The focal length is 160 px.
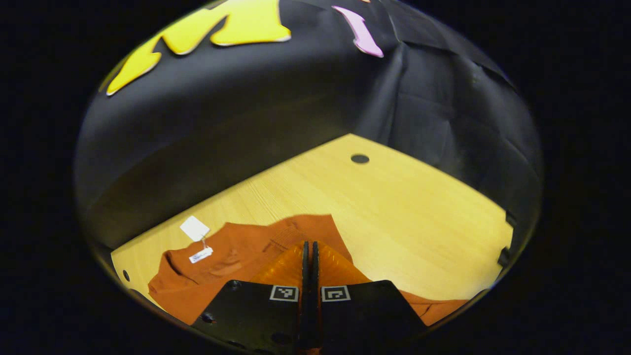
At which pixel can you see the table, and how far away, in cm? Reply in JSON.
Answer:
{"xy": [394, 207], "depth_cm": 26.4}

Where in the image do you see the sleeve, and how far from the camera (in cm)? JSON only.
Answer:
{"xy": [296, 231], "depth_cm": 24.0}

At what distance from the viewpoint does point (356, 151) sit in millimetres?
435

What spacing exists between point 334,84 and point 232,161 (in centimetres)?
31.4

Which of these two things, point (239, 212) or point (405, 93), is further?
point (405, 93)

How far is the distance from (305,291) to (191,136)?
11.01 inches

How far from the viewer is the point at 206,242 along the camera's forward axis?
219 mm

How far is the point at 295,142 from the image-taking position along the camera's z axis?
36.4 cm

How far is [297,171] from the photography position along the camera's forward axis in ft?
1.196

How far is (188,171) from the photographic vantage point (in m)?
0.220

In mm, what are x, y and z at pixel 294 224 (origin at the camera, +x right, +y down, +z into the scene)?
(-33, 82, 251)

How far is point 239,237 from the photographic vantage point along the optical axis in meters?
0.234

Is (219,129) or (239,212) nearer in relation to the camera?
(219,129)

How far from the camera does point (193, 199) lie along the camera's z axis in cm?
26.0

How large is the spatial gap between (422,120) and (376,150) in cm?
40.8

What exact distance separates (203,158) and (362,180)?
32.3 cm

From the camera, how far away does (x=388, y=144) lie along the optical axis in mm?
733

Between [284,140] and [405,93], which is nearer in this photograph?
[284,140]

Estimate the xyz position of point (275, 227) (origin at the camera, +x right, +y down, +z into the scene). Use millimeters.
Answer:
(-64, 87, 248)
